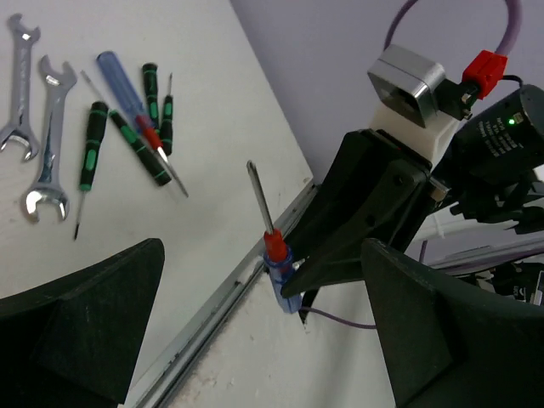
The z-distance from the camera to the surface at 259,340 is 0.438 metres.
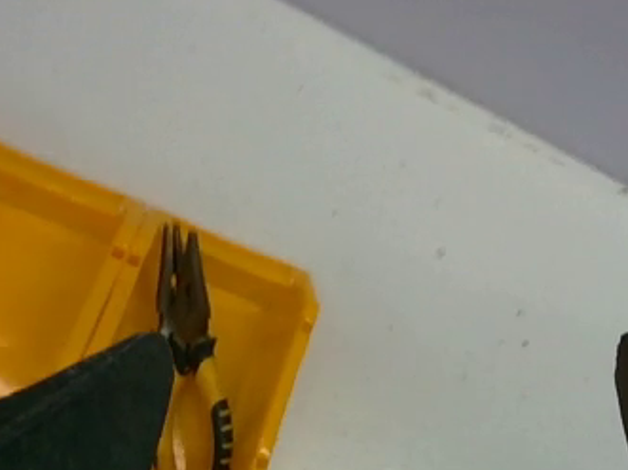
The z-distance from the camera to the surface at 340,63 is 0.656 metres.
